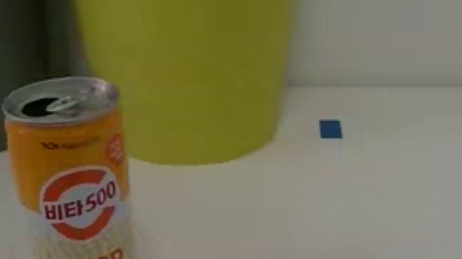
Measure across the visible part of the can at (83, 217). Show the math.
Physical size ≈ 4.7 cm
Endpoints: (28, 225), (130, 211)
Apparent size = √((130 − 28)² + (225 − 211)²) = 103 px
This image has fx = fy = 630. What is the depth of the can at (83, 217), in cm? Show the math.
Depth = focal length × physical size / apparent size = 630 × 4.7 / 103 = 28.7 cm
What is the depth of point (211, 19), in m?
0.438
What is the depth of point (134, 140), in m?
0.499
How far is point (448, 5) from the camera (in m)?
0.605
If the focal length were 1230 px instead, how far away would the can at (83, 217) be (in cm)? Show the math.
Depth = focal length × physical size / apparent size = 1230 × 4.7 / 103 = 56.1 cm
